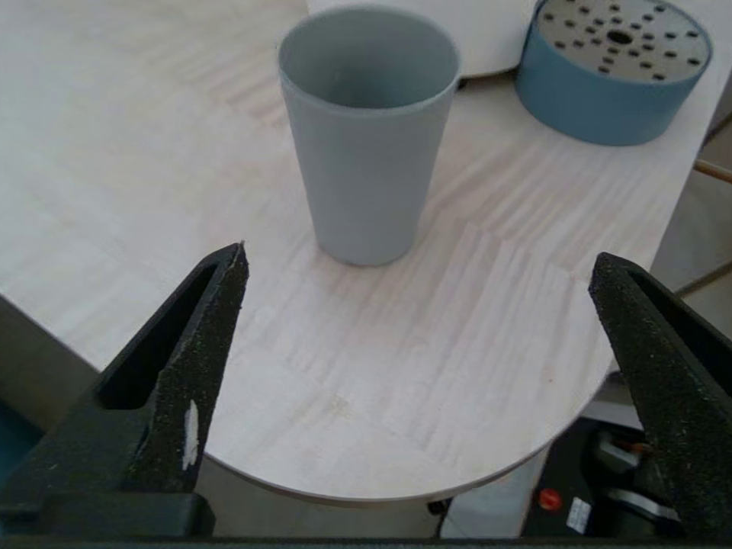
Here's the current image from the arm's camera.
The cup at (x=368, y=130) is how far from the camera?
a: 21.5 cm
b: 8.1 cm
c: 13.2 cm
a
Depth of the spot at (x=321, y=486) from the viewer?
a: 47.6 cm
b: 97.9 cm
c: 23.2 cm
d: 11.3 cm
c
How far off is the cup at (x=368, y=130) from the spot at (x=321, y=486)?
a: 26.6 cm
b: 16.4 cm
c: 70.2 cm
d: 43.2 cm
b
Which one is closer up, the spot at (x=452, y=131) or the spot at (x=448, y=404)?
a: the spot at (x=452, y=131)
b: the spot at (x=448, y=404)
b
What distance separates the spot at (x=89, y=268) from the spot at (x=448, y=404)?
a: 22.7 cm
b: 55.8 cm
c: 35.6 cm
a
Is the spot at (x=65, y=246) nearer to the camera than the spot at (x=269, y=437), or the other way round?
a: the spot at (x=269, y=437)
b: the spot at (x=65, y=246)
a
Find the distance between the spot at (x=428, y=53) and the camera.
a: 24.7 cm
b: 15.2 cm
a
